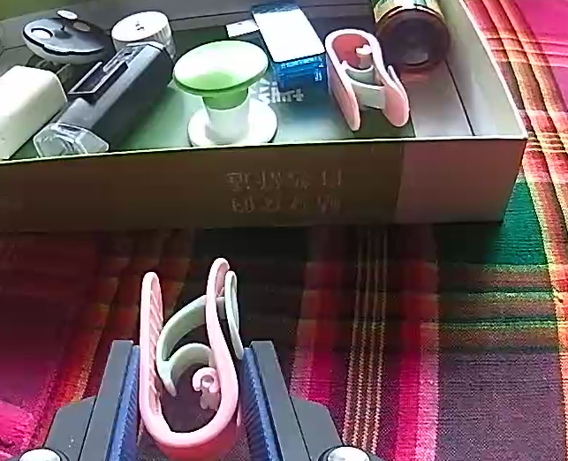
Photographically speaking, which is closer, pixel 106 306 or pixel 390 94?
pixel 106 306

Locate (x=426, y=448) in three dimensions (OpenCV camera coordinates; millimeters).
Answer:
(38, 54, 127)

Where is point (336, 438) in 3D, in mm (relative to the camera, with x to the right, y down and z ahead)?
(10, 36, 90)

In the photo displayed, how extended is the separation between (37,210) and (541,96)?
0.675 feet

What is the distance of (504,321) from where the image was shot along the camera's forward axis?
148 millimetres

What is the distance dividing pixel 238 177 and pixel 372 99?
7.2cm

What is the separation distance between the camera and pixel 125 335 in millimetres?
155

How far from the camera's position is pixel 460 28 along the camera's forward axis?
0.199 metres

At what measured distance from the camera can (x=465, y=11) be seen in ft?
0.621

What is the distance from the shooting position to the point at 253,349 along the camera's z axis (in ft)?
0.381

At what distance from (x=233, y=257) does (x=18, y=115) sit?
0.115 meters

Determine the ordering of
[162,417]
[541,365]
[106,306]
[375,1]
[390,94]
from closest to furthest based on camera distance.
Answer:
[162,417] < [541,365] < [106,306] < [390,94] < [375,1]

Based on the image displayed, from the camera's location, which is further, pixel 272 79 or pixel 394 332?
pixel 272 79

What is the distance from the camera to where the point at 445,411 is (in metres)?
0.133

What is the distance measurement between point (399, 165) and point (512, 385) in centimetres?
6.9

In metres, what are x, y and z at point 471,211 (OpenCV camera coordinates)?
(0.060, -0.006, 0.167)

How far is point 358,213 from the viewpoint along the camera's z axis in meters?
0.168

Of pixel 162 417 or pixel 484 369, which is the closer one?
pixel 162 417

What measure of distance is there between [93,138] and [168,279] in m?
0.063

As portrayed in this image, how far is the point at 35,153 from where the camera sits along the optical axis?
0.684 ft

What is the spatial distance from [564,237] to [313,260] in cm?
8.5

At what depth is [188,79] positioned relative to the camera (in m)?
0.181

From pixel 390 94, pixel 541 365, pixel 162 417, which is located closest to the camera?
pixel 162 417
